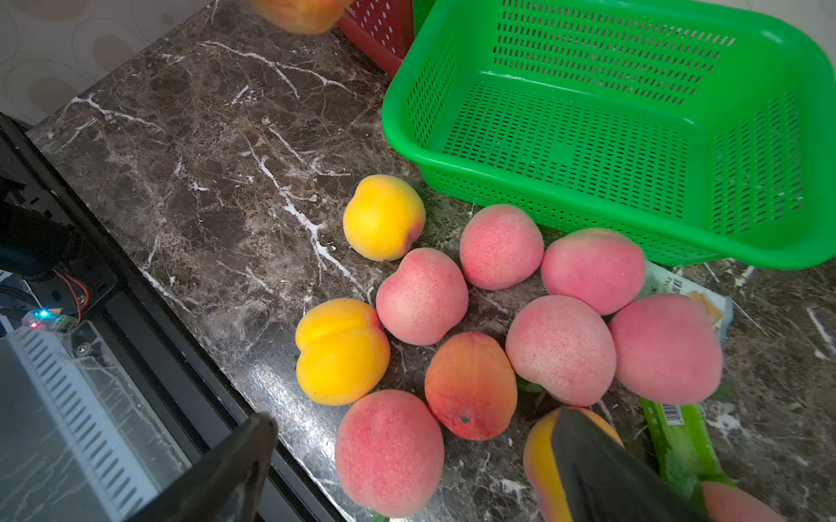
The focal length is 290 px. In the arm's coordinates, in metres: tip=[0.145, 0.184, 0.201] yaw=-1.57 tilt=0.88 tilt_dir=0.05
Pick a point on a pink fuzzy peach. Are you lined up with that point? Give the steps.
Pink fuzzy peach: pixel (593, 262)
Where the gripper would land if lowered straight down: (429, 408)
Error right in the image ~ 0.134 m
Error up in the image ~ 0.101 m
Image right, in the arm's axes = (cos(yaw), sin(yaw)) = (cos(-1.57), sin(-1.57)) = (0.001, -1.000)
Image up, in the arm's axes = (-sin(yaw), cos(yaw)) = (1.000, 0.001)
Move = error right * image right + error up * image up = 0.134 * (0.001, -1.000) + 0.101 * (1.000, 0.001) = (0.101, -0.134) m
Target = tip + move = (0.145, 0.184) + (0.101, -0.134) = (0.246, 0.050) m
Distance to move = sqrt(0.101**2 + (-0.134)**2) = 0.168 m
Lined up (within 0.02 m)? 0.168 >= 0.02, so no
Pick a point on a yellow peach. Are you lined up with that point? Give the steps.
Yellow peach: pixel (384, 216)
Where the gripper would land if lowered straight down: (429, 408)
Error right in the image ~ -0.039 m
Error up in the image ~ 0.149 m
Image right, in the arm's axes = (cos(yaw), sin(yaw)) = (cos(-1.57), sin(-1.57)) = (0.001, -1.000)
Image up, in the arm's axes = (-sin(yaw), cos(yaw)) = (1.000, 0.001)
Move = error right * image right + error up * image up = -0.039 * (0.001, -1.000) + 0.149 * (1.000, 0.001) = (0.149, 0.039) m
Target = tip + move = (0.145, 0.184) + (0.149, 0.039) = (0.294, 0.223) m
Distance to move = sqrt(0.149**2 + 0.039**2) = 0.154 m
Lined up (within 0.02 m)? 0.154 >= 0.02, so no
